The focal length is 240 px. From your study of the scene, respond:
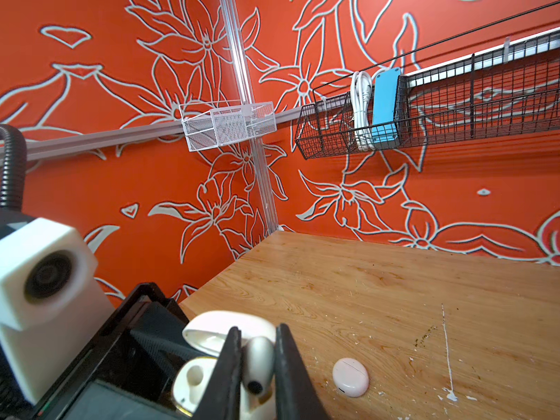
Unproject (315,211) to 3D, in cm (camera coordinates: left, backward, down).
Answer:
(-12.2, -86.2, 0.5)

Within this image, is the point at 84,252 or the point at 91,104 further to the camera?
the point at 91,104

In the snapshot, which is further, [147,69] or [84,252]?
[147,69]

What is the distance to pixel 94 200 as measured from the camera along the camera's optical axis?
49.7 centimetres

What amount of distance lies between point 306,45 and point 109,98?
0.529 m

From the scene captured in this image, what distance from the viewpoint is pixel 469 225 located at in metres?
0.610

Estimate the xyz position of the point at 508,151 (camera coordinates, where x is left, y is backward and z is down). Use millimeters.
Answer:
(-471, -532, -114)

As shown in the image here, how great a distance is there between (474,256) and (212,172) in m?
0.725

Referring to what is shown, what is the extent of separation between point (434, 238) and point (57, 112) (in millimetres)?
922

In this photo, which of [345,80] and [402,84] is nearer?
[402,84]

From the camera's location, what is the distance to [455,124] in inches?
20.99

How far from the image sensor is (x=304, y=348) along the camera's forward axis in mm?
434

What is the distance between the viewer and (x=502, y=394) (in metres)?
0.328

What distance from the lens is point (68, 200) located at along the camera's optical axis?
461mm

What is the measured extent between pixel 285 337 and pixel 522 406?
40.9 centimetres

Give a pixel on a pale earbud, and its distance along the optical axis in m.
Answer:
(258, 360), 0.079 m

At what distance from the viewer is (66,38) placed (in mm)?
439

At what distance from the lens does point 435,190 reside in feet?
2.051
